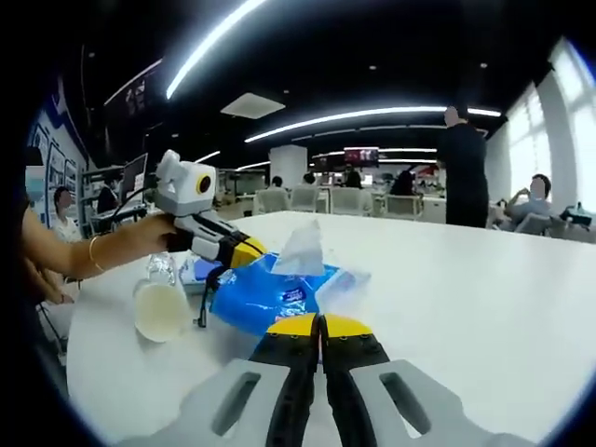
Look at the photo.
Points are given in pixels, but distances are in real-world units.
How far is the spot at (372, 283) to the spot at (200, 370)? Answer in a sentence.

The 3D distance between the spot at (372, 283) and the spot at (200, 370) comes to 0.285 meters.

How far is the spot at (218, 252) to the spot at (424, 158)? Answer in a sentence.

The 3D distance between the spot at (218, 252) and the spot at (424, 158) comes to 5.703 meters.

How far is the spot at (308, 106) to the spot at (340, 95)? Answer in a sentence.

The 3D distance between the spot at (308, 106) and the spot at (340, 95) comes to 0.785 meters.

What's the distance to the spot at (340, 95) from the camera position? Answer in a sentence.

Seen from the camera, the spot at (340, 95) lies at a depth of 3.283 meters.

What's the distance from my viewpoint to the spot at (218, 252)? Answer in a sentence.

The spot at (218, 252) has a depth from the camera of 0.207 meters.

